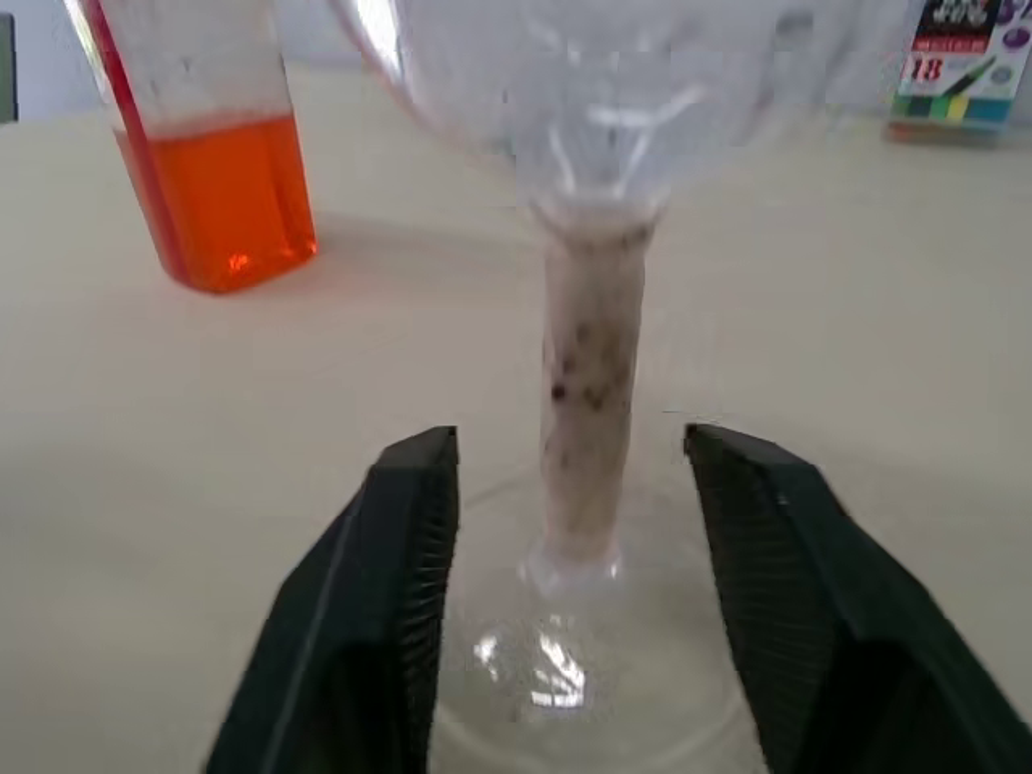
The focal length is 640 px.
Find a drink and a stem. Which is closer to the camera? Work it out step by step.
Drink: pixel (223, 194), depth ≈ 23.1 cm
Stem: pixel (597, 273), depth ≈ 7.8 cm
Compare the depths: 7.8 < 23.1
Answer: stem
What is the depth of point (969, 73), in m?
0.38
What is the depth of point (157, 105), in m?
0.21
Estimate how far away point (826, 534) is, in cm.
6.7
